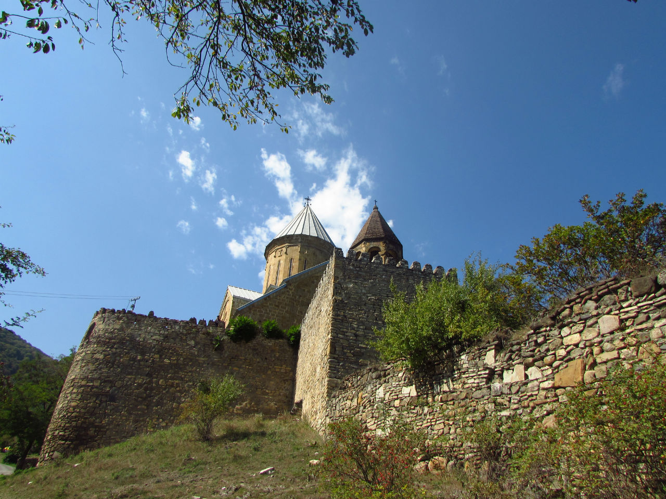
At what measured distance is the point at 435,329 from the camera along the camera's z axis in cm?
730

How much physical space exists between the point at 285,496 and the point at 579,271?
954 centimetres

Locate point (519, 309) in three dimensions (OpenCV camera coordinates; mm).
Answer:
(4901, 1565, 10797)

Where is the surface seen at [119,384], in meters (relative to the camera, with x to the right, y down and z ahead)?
(-7.13, 4.50, 13.71)

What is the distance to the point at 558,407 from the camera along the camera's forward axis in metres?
4.75

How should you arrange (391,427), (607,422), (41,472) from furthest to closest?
(41,472) > (391,427) > (607,422)

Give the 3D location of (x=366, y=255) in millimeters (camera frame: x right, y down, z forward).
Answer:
(1053, 188, 12898)

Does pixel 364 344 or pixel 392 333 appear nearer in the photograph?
pixel 392 333

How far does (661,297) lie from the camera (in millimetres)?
4293

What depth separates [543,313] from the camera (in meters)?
5.65

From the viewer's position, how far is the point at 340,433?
5.79 meters

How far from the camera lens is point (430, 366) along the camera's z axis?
717 cm

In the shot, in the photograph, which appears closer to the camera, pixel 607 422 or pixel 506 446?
pixel 607 422

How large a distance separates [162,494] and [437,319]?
18.9 feet

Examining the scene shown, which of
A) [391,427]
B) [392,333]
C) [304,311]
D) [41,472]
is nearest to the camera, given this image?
[391,427]

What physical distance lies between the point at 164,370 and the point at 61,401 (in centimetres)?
320

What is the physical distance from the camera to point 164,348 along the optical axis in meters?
14.8

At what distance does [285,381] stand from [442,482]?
33.7ft

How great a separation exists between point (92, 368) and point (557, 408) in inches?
558

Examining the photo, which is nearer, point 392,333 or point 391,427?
point 391,427

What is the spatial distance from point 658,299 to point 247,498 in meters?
6.13

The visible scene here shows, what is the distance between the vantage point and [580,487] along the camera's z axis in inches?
155

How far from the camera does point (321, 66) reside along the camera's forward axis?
5.54 m
